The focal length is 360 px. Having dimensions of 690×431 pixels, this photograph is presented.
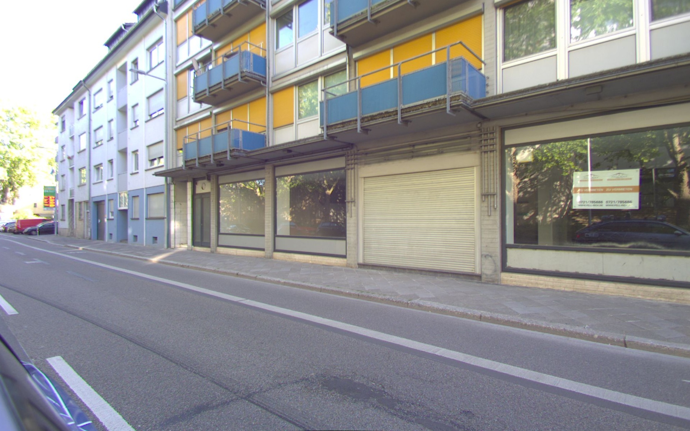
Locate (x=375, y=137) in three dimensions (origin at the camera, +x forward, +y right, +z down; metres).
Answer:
(9.65, 0.96, -2.02)

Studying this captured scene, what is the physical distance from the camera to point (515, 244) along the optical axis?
7.67 metres

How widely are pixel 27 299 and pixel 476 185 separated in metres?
9.65

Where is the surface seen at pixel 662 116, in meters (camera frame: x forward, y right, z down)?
(6.11, 5.51, -1.62)

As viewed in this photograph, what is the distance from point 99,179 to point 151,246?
12.7 meters

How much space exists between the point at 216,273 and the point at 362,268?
15.0 ft

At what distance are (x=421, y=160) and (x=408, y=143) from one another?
0.60 meters

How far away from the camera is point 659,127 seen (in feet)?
20.4

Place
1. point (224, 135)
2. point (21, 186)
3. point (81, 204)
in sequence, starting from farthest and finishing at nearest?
1. point (21, 186)
2. point (81, 204)
3. point (224, 135)

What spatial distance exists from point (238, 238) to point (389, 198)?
7.47m

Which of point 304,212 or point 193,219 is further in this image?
point 304,212

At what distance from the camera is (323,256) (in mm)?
11414

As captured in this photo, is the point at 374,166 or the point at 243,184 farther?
the point at 243,184

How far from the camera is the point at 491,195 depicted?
7875 millimetres

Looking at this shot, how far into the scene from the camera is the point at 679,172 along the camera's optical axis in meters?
12.4

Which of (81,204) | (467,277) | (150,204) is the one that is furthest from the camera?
(81,204)

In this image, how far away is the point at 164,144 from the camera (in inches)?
758

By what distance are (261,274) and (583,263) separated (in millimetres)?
7566

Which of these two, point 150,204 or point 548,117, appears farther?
point 150,204

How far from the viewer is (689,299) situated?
5867 millimetres

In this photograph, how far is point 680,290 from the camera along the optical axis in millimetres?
5931

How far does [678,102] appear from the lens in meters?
6.00

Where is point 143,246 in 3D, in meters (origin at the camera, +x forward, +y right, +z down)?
(21.12, -11.58, 1.87)
